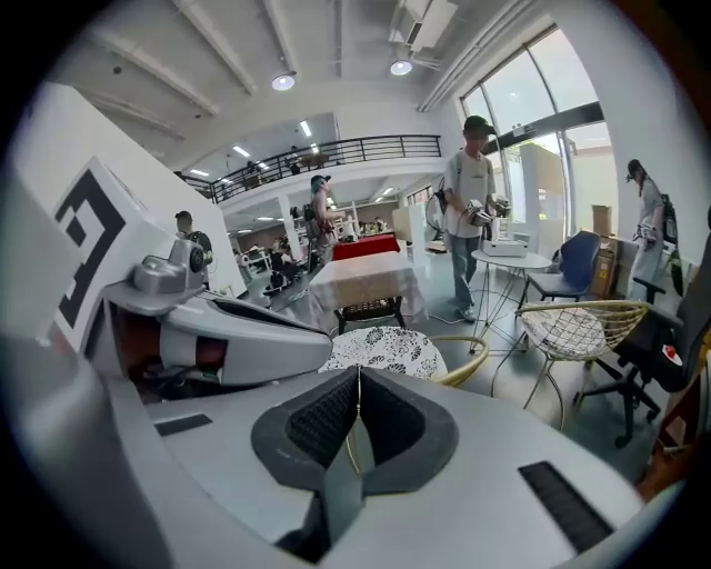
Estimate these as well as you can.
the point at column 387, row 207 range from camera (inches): 214.2
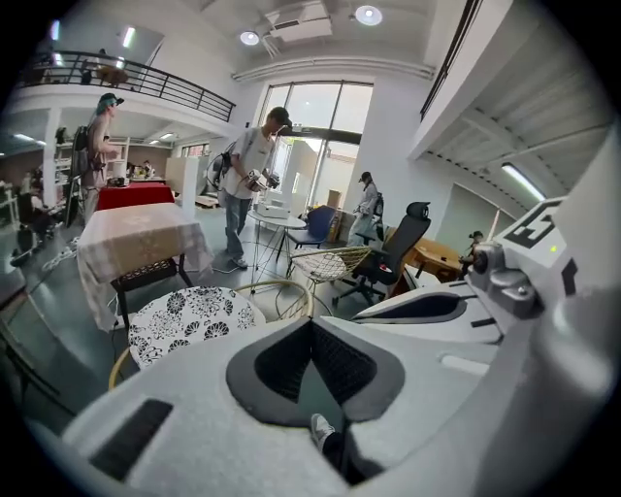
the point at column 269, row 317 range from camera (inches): 41.3
